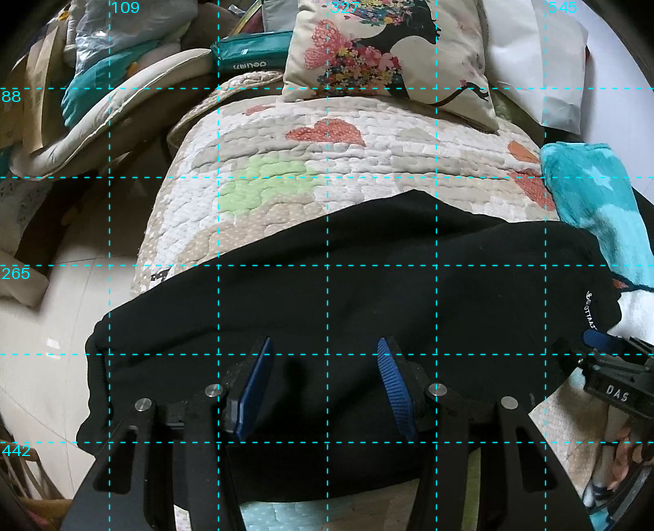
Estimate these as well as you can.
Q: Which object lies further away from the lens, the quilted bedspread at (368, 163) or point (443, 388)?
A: quilted bedspread at (368, 163)
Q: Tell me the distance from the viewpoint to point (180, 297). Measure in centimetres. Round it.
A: 15
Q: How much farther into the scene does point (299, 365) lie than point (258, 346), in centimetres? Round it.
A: 3
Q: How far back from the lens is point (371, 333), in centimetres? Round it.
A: 15
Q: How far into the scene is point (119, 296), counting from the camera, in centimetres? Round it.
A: 52
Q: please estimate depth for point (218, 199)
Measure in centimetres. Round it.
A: 21
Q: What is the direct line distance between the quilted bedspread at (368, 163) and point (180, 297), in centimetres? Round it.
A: 22
